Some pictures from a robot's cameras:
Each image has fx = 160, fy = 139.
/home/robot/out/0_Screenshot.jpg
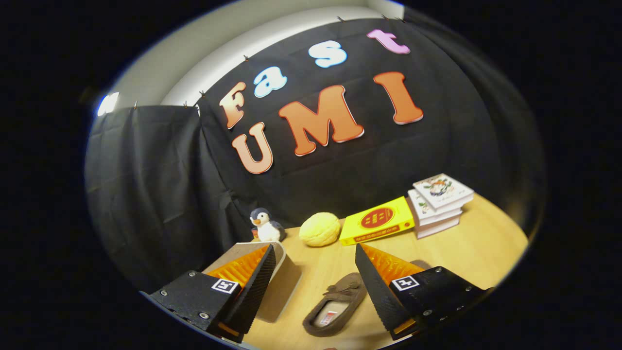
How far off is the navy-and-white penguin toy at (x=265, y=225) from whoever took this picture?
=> 70.9 centimeters
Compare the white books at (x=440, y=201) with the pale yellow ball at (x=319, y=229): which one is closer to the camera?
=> the white books
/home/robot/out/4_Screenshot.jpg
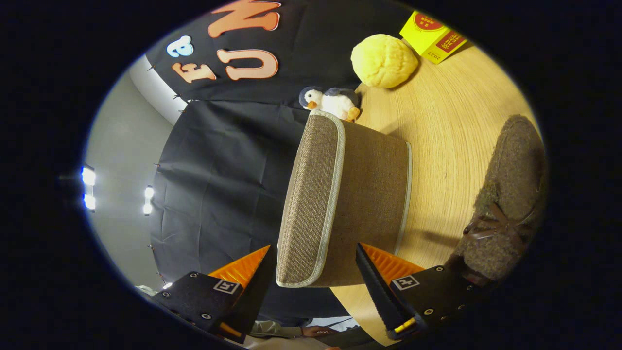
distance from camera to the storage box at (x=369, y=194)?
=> 20.7 centimeters
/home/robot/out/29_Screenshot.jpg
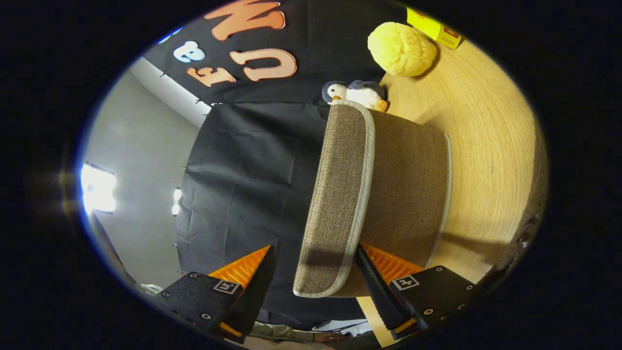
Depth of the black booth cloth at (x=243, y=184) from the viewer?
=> 95.5 centimeters
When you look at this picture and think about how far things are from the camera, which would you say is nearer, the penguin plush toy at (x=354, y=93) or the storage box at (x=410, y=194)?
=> the storage box
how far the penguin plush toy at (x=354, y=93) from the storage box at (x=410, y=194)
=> 41.5 centimeters
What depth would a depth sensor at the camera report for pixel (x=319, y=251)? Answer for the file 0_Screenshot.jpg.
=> 55.7 centimeters
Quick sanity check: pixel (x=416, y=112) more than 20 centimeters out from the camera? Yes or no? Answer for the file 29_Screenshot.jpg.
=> yes
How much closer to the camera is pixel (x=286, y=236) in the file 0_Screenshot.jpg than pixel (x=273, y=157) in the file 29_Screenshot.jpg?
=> 21.9 centimeters
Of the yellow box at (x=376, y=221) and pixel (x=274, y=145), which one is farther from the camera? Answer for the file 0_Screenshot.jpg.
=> pixel (x=274, y=145)
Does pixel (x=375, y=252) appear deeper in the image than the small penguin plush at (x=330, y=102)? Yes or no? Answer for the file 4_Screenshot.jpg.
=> no
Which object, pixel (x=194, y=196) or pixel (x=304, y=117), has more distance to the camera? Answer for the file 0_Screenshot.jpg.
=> pixel (x=194, y=196)
